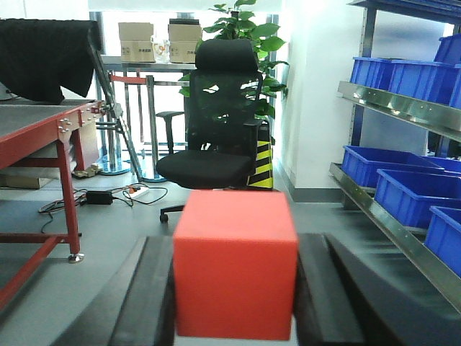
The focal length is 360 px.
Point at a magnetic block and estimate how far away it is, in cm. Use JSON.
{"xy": [235, 263], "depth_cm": 8.6}
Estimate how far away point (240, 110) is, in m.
2.23
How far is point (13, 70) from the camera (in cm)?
185.1
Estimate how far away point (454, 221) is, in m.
1.25
